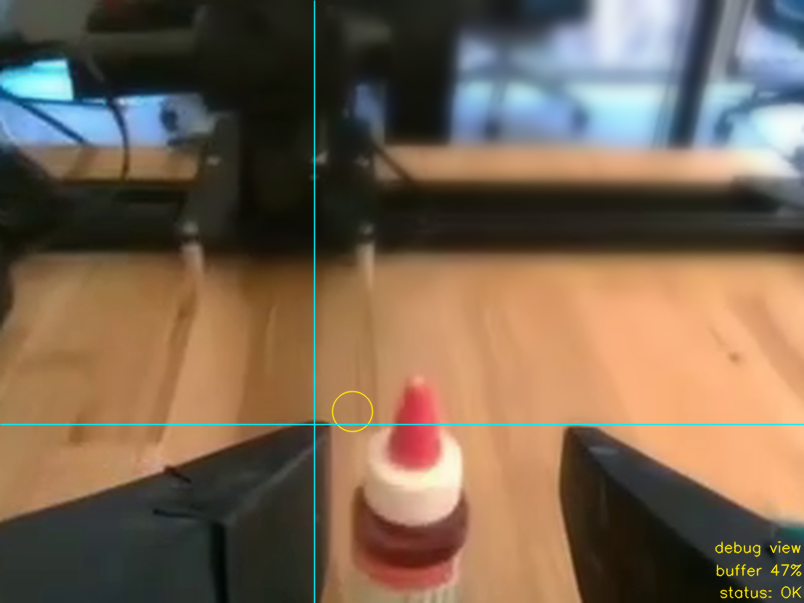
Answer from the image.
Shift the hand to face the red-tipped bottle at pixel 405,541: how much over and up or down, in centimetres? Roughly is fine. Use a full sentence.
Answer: The sideways and vertical offset from the gripper's axis to the red-tipped bottle at pixel 405,541 is 0 cm left and 8 cm down.
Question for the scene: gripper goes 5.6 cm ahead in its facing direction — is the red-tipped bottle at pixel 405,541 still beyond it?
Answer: Yes
